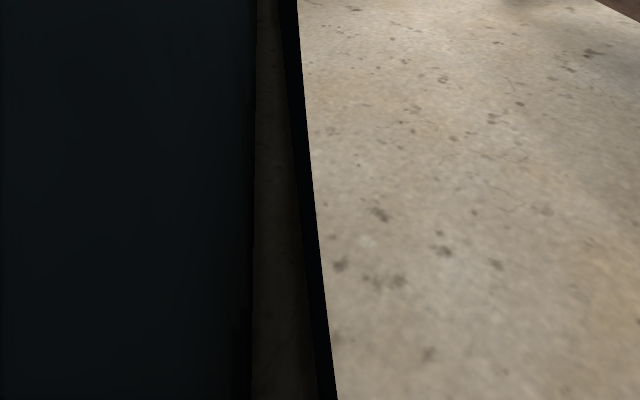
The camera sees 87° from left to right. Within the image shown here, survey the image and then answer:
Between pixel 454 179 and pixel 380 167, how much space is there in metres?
0.177

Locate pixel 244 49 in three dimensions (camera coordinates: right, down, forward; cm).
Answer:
(-20.0, -39.8, 89.8)

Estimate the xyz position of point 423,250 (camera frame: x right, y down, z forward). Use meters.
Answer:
(0.206, 0.101, 0.676)

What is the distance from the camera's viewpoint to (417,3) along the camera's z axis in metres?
1.614

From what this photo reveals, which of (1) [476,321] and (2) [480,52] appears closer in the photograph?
(1) [476,321]

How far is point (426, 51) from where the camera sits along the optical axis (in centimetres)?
127.0

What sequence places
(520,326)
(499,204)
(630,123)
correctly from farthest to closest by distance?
(630,123), (499,204), (520,326)

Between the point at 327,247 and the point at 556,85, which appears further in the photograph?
the point at 556,85

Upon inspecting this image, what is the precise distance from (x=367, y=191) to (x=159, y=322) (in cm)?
61.3

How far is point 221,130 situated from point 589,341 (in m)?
0.670

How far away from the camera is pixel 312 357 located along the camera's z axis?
544mm

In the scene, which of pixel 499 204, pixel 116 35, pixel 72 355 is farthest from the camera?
pixel 499 204

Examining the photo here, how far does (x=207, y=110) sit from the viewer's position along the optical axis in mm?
418

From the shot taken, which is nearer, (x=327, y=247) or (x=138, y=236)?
(x=138, y=236)

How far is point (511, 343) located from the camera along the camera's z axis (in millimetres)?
552

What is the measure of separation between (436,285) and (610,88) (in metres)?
0.972

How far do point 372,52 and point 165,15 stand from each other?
3.614 feet

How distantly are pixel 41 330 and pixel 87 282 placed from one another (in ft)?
0.103

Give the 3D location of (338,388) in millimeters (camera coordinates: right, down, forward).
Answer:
(28, 285, 513)

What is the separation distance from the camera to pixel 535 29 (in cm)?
138.4

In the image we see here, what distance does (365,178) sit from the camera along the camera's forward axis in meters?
0.818

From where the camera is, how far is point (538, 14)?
1.491m

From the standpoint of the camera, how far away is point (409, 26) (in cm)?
143.1
